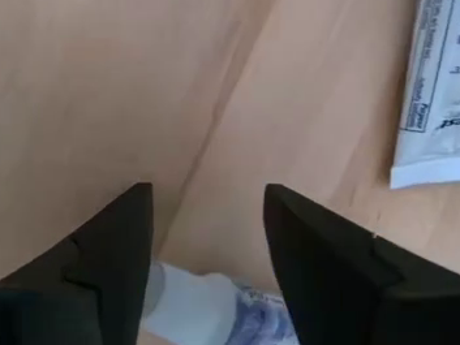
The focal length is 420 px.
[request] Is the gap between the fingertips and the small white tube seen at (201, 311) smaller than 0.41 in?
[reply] No
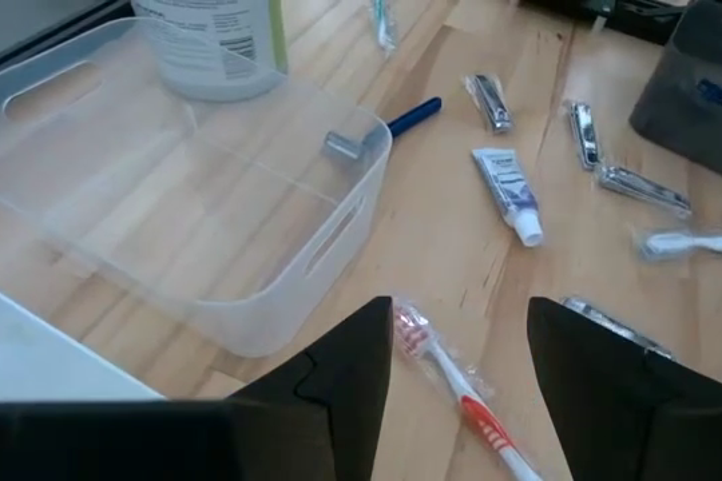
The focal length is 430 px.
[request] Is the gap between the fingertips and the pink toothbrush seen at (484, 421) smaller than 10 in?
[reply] Yes
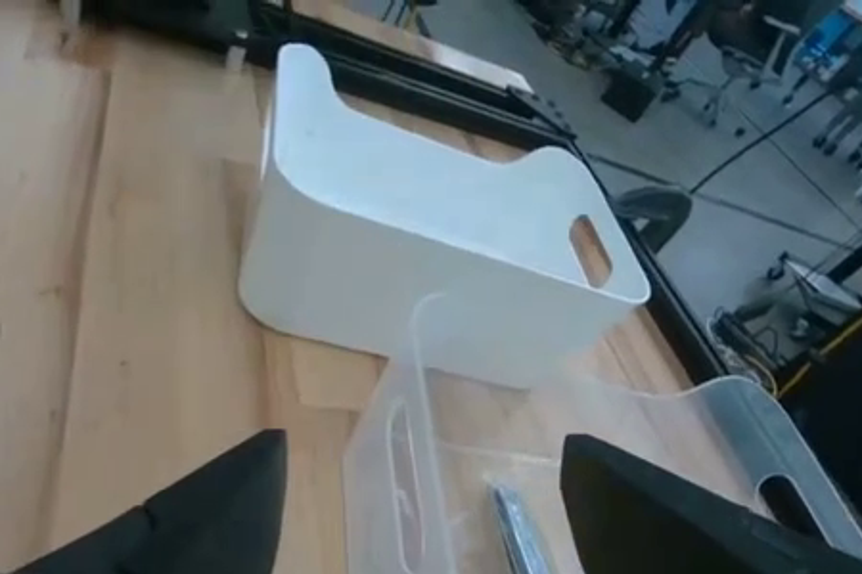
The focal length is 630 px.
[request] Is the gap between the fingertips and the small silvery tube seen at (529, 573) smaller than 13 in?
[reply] Yes
